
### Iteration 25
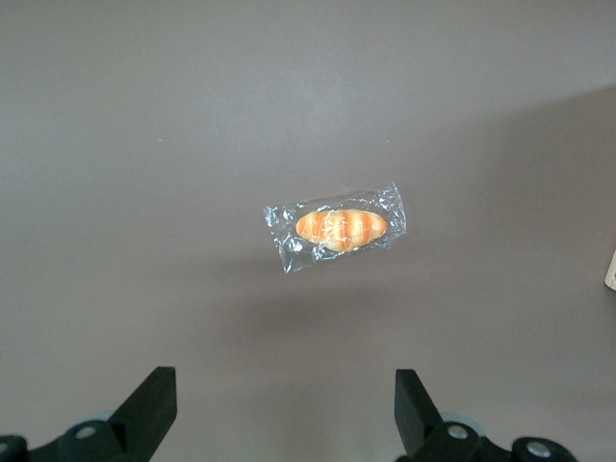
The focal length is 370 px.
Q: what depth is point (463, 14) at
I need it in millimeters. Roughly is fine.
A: 509mm

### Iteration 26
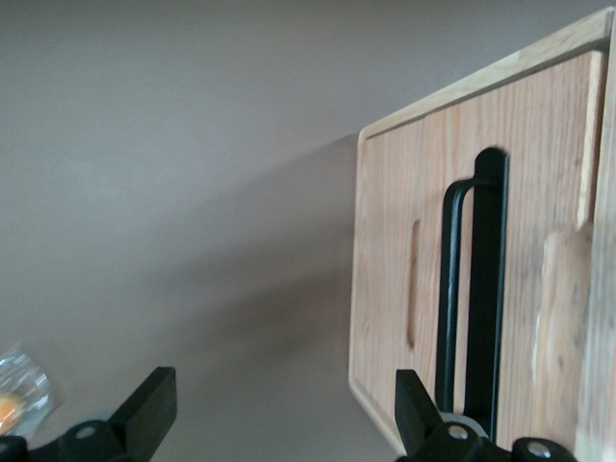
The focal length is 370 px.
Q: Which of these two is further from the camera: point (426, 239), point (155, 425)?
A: point (426, 239)

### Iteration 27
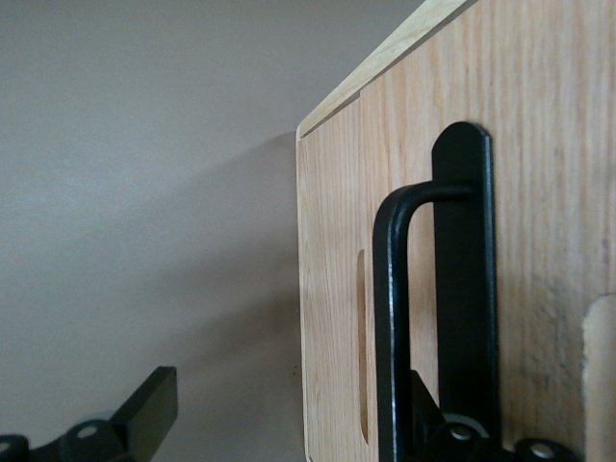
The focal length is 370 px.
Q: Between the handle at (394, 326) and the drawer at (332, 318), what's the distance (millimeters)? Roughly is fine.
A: 175mm
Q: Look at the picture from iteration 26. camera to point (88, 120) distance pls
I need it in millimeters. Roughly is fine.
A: 388mm
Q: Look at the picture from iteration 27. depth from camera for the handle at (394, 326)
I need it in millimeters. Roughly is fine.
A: 114mm
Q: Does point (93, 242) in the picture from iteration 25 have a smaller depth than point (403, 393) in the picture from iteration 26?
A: no
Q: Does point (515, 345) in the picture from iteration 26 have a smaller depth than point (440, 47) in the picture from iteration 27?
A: no
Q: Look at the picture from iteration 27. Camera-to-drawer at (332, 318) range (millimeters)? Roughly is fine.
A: 285mm
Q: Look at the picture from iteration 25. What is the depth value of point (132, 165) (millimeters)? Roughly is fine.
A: 533mm
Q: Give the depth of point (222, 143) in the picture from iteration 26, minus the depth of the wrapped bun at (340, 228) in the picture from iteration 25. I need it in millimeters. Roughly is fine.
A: -101mm
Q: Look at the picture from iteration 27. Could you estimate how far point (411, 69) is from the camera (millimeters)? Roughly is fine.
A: 160mm
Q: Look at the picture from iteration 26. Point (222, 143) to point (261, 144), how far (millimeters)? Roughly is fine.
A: 45mm
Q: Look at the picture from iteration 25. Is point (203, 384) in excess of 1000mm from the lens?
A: no
